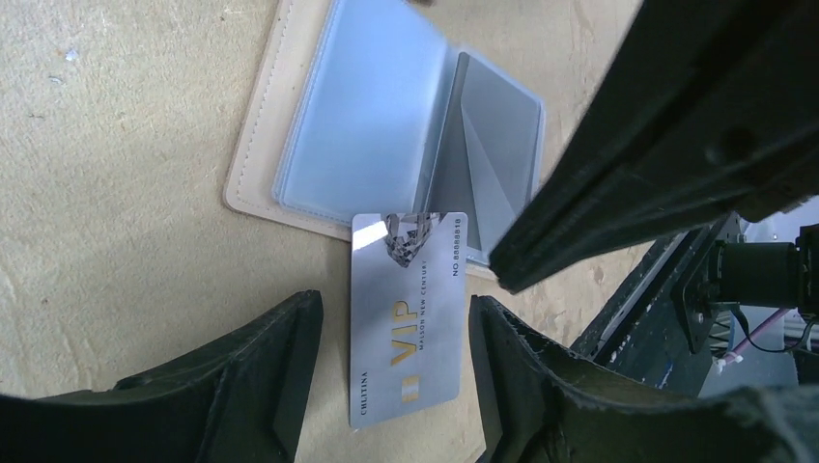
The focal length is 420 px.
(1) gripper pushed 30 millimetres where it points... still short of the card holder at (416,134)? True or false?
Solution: True.
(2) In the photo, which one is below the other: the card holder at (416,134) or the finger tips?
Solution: The finger tips.
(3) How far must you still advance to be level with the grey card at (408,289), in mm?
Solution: Around 16 millimetres.
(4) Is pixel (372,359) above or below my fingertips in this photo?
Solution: Below.
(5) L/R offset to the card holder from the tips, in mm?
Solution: Right 8 millimetres.
